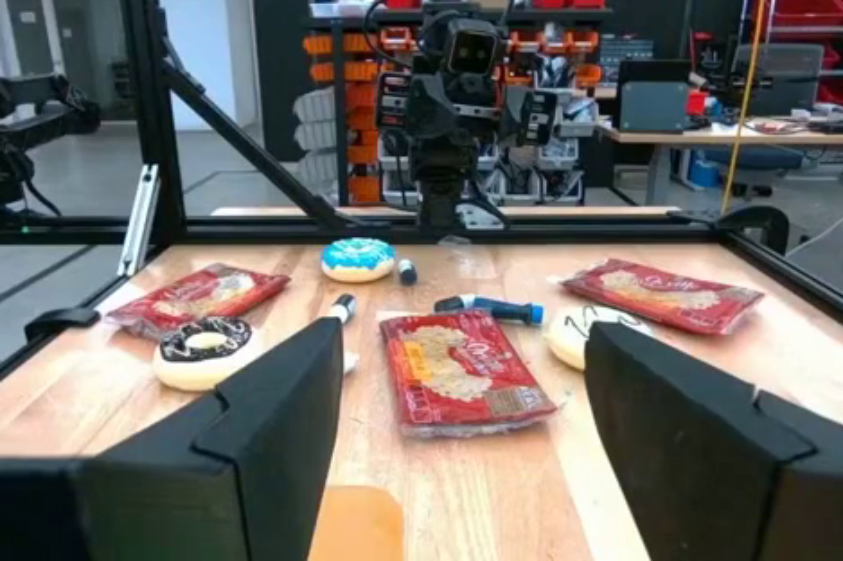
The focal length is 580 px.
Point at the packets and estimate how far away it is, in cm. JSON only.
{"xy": [461, 369], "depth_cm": 43.3}
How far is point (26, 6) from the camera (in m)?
4.695
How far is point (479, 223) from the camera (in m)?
0.768
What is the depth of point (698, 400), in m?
0.072
